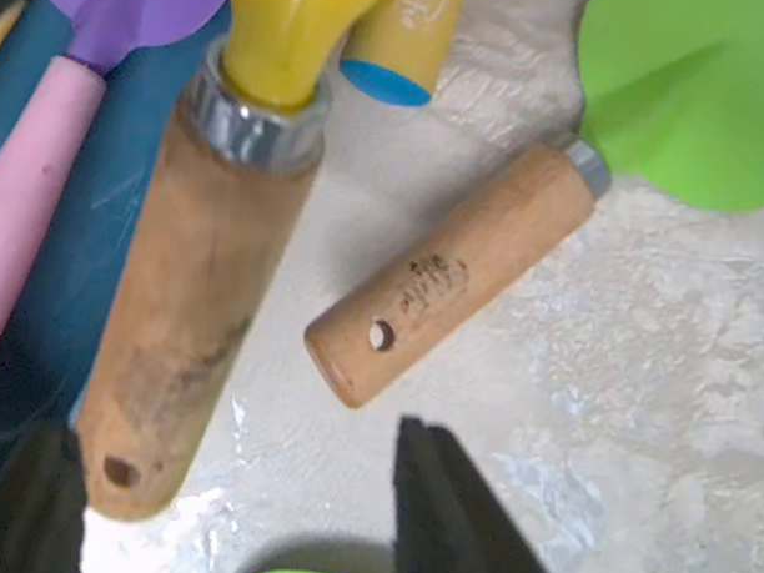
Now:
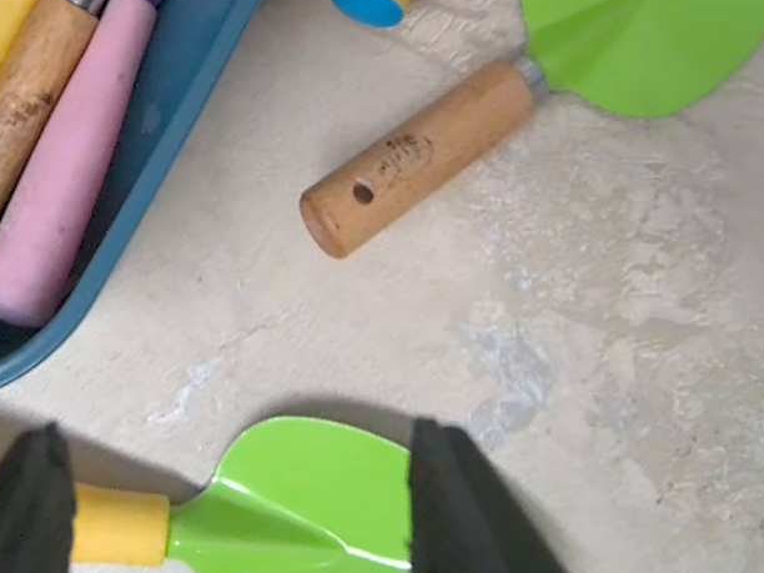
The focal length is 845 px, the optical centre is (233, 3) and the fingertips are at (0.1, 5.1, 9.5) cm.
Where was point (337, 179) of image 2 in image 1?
[351, 311]
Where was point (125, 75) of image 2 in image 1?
[54, 168]
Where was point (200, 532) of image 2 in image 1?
out of view
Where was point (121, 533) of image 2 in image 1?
out of view
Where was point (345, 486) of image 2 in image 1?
out of view
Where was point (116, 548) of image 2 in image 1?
out of view
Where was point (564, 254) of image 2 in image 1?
[624, 371]
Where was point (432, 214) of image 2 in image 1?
[464, 330]
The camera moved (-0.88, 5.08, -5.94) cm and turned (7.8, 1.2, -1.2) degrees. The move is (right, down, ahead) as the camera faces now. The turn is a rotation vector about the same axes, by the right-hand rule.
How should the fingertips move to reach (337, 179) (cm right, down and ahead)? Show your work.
In image 1: (351, 311)
Lens distortion: small
Without the rotation = (351, 311) rotated by (-7.8, -1.2, 1.2) degrees = (332, 450)
Disparity in y = 450 - 179 = 271 px
Pixels from centre = 450 - 3 = 447 px
Depth = (focal length * move down - pixels from centre * move ahead) / disparity = (845 * 5.08 - 447 * (-5.94)) / 271 = (4292.6 - (-2655.18)) / 271 = 6947.78 / 271 = 25.6 cm
Right of the camera: about 3.2 cm
Down from the camera: about 5.0 cm
From the fingertips = (right, down, depth) - fingertips = (3.2, 5.0, 25.6) - (0.1, 5.1, 9.5) = (3.1, -0.1, 16.1) cm
Would the fingertips close on that exact spot? no
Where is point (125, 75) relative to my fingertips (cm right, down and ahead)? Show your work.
In image 1: (54, 168)
Lens distortion: small
Without the rotation = (54, 168) rotated by (-7.8, -1.2, 1.2) degrees = (24, 288)
Disparity in y = 288 - 75 = 213 px
Pixels from centre = 288 - 3 = 285 px
Depth = (focal length * move down - pixels from centre * move ahead) / disparity = (845 * 5.08 - 285 * (-5.94)) / 213 = (4292.6 - (-1692.9)) / 213 = 5985.5 / 213 = 28.1 cm
Right of the camera: about -3.6 cm
Down from the camera: about 2.2 cm
From the fingertips = (right, down, depth) - fingertips = (-3.6, 2.2, 28.1) - (0.1, 5.1, 9.5) = (-3.7, -2.9, 18.6) cm
Would the fingertips close on that exact spot? no
